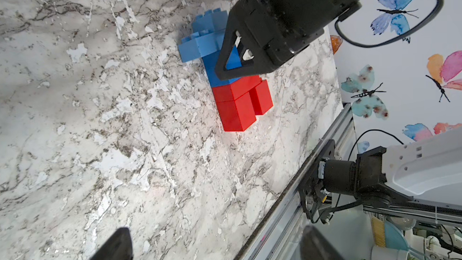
[request] Distance from the jaw tips to the red oblong lego brick at pixel <260, 93> along the approach axis? Tell me briefly.
[reply] 21.8 cm more.
[request] teleop check: sideways distance from claw to the red oblong lego brick at pixel <260, 93>? Tell me briefly.
[reply] Best guess: 6.3 cm right.
